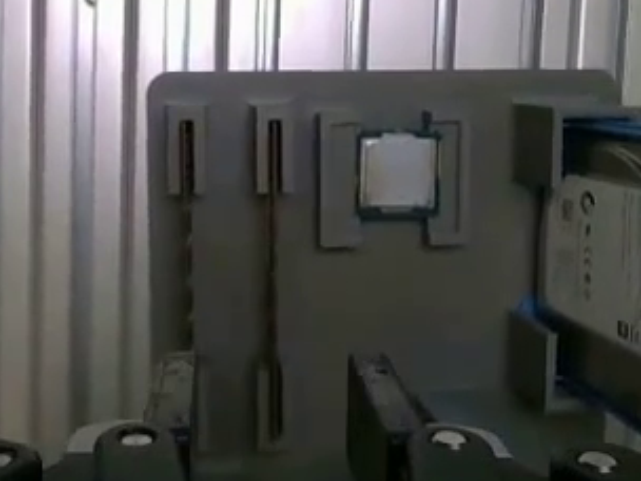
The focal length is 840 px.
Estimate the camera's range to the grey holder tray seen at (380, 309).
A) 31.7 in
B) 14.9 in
B) 14.9 in
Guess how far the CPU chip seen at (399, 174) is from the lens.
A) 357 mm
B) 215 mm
A) 357 mm
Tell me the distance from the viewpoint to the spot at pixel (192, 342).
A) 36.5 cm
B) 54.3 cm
A) 36.5 cm
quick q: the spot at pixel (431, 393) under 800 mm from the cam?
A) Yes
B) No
A) Yes
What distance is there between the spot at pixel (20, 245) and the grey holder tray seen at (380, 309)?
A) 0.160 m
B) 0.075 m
A) 0.160 m
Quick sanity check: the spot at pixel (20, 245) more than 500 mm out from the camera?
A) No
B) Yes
A) No
